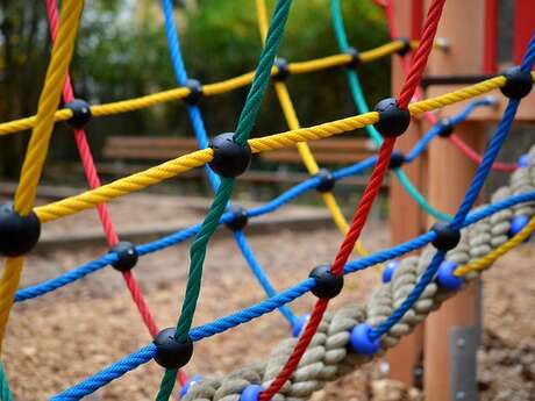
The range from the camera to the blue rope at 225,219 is 226.9 centimetres.
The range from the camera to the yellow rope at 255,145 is 155.2 centimetres.
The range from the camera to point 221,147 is 149.7 centimetres.
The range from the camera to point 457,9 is 232.5 centimetres.
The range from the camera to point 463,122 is 237.0 centimetres.
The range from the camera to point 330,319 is 191.0 centimetres.
